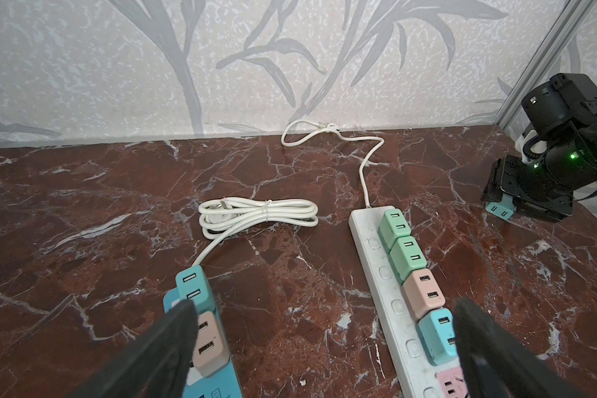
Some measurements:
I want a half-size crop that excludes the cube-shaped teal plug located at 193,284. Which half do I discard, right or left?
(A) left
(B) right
(A)
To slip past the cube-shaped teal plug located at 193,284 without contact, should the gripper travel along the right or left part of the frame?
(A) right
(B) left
(A)
